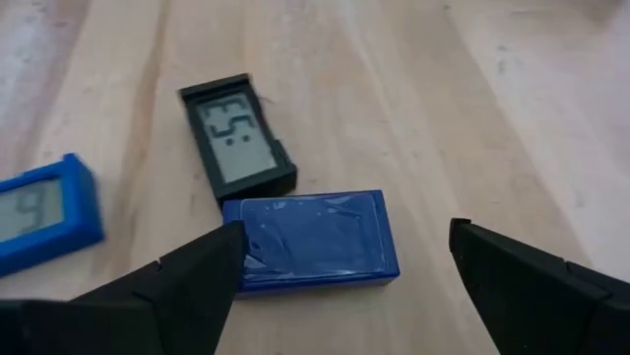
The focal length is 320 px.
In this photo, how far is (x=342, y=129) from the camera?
6.04 inches

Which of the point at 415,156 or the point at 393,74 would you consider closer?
the point at 415,156

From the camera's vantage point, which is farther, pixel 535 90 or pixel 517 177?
pixel 535 90

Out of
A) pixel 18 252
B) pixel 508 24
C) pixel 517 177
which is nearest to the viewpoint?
pixel 18 252

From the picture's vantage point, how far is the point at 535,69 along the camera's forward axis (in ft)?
0.61

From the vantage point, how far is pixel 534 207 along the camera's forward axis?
14.0 centimetres

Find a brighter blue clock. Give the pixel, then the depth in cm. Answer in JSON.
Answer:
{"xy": [44, 211], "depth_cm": 11.4}

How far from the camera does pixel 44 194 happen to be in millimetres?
116

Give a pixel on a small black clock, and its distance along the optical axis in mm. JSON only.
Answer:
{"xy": [237, 135], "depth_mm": 136}

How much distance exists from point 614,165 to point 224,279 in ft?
0.62

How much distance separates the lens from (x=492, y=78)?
178 mm

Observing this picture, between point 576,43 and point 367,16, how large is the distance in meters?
0.13

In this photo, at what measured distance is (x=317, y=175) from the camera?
0.14 metres

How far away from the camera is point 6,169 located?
0.13 metres

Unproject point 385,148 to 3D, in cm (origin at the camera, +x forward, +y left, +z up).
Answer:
(15.0, -3.2, 1.4)

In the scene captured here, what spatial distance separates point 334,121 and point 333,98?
1.5 centimetres

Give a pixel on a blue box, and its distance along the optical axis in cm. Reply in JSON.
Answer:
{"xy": [313, 240], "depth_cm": 11.4}

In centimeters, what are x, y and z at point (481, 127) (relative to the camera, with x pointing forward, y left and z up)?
(16.0, -8.4, 2.6)

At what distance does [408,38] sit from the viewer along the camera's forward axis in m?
0.19

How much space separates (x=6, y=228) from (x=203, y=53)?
0.378 feet
